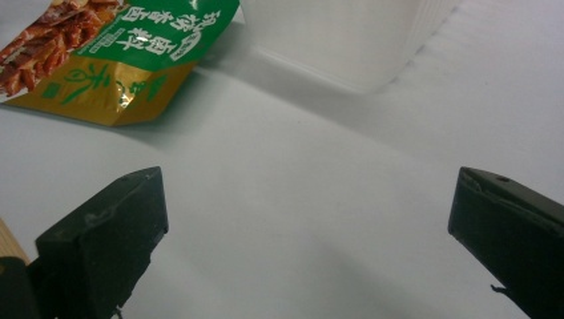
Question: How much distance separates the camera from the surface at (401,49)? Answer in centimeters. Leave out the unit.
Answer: 17.8

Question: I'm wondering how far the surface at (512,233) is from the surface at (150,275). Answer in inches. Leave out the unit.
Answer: 6.0

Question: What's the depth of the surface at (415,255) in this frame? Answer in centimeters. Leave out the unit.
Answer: 14.4

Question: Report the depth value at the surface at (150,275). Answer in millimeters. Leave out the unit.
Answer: 147

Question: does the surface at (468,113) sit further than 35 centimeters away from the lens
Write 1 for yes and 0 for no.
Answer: 0

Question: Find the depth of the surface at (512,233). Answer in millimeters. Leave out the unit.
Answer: 67

